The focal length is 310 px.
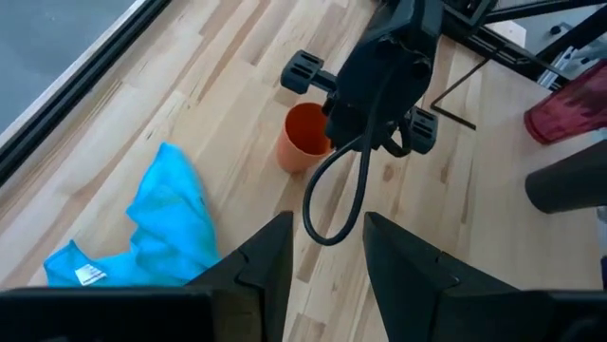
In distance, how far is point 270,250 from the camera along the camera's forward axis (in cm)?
7.4

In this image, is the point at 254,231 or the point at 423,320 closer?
the point at 423,320

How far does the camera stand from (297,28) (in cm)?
59.8

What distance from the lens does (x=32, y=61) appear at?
1257 millimetres

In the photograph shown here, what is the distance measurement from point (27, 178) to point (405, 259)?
1.614 feet

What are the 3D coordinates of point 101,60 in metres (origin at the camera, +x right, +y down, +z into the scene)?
(-0.303, -0.169, 0.453)

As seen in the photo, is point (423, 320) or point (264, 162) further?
point (264, 162)

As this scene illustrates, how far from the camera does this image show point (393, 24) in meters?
0.200

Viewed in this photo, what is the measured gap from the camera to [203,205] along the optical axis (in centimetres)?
40.5

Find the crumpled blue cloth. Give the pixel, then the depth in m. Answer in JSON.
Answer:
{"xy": [162, 223], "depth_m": 0.370}

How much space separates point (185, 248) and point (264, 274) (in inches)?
13.28

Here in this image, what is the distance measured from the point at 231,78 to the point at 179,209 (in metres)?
0.250

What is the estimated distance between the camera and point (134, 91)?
46.4 centimetres

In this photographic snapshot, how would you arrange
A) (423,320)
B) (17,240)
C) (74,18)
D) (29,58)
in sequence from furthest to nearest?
1. (74,18)
2. (29,58)
3. (17,240)
4. (423,320)

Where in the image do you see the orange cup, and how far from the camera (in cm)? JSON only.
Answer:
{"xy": [303, 140], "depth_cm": 47.5}

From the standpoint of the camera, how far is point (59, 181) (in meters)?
0.396

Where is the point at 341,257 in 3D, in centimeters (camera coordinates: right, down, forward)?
(5.5, 12.7, 46.5)

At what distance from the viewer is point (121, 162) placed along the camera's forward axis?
42.5 cm

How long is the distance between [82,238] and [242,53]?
1.230ft
